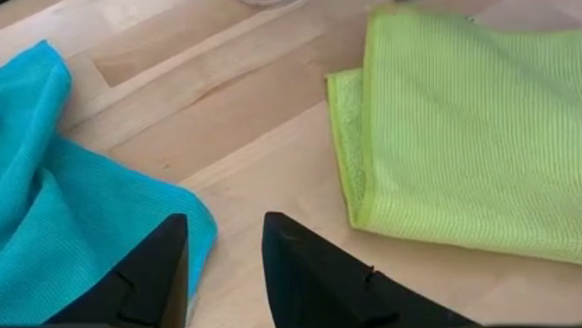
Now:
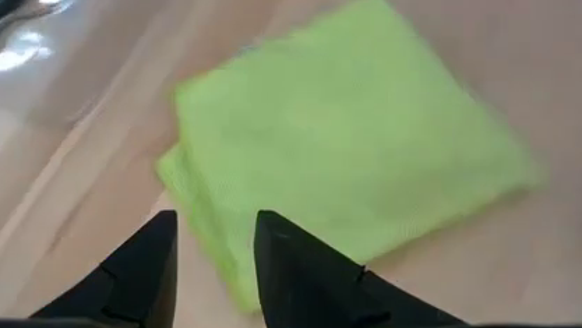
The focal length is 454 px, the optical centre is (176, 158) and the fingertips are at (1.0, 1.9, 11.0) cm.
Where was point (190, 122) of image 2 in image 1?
[376, 56]
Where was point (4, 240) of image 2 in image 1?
[159, 72]
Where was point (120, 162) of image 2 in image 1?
[295, 59]
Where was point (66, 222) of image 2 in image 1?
[223, 84]
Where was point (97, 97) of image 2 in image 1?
out of view
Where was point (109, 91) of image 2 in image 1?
out of view
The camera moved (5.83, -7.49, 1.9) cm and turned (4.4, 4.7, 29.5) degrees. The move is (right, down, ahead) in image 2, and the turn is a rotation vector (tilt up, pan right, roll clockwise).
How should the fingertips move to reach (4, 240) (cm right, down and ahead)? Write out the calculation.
Same point in image 1: (159, 72)
Lens distortion: small
With the camera's turn undone = (159, 72) rotated by (-4.4, -4.7, -29.5) degrees = (92, 134)
Shift in y = 134 − 240 = -106 px
Pixels from centre = 134 − 158 = -24 px
Depth = (focal length × move down − pixels from centre × move ahead) ÷ shift = (454 × (-7.49) − (-24) × 1.9) ÷ (-106) = (-3400.46 − (-45.6)) ÷ (-106) = -3354.86 ÷ (-106) = 31.6 cm
Right of the camera ≈ -12.1 cm
Down from the camera ≈ 5.8 cm
Offset = (right, down, depth) − fingertips = (-12.1, 5.8, 31.6) − (1.0, 1.9, 11.0) = (-13.1, 3.9, 20.6) cm
Between the fingers? no
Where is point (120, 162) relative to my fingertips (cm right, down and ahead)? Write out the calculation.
Same point in image 1: (295, 59)
Lens distortion: small
With the camera's turn undone = (295, 59) rotated by (-4.4, -4.7, -29.5) degrees = (203, 60)
Shift in y = 60 − 162 = -102 px
Pixels from centre = 60 − 158 = -98 px
Depth = (focal length × move down − pixels from centre × move ahead) ÷ shift = (454 × (-7.49) − (-98) × 1.9) ÷ (-102) = (-3400.46 − (-186.2)) ÷ (-102) = -3214.26 ÷ (-102) = 31.5 cm
Right of the camera = (x − centre x) × depth ÷ focal length = (120 − 176) × 31.5 ÷ 454 = -3.9 cm
Down from the camera = (y − centre y) × depth ÷ focal length = (162 − 158) × 31.5 ÷ 454 = 0.3 cm
Offset = (right, down, depth) − fingertips = (-3.9, 0.3, 31.5) − (1.0, 1.9, 11.0) = (-4.9, -1.6, 20.5) cm
Between the fingers? no
